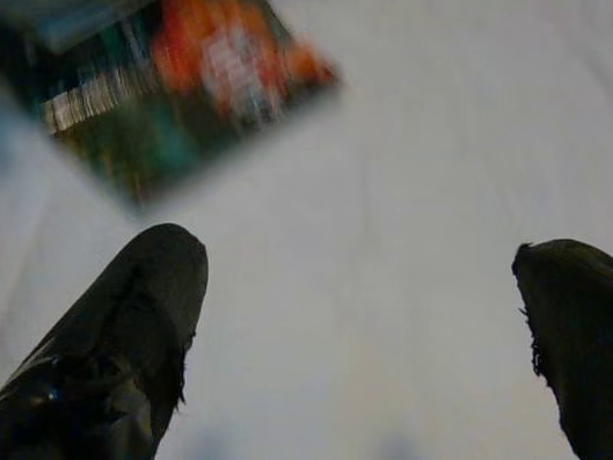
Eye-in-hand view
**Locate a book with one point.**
(x=170, y=66)

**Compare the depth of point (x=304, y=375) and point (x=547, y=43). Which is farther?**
Point (x=547, y=43) is more distant.

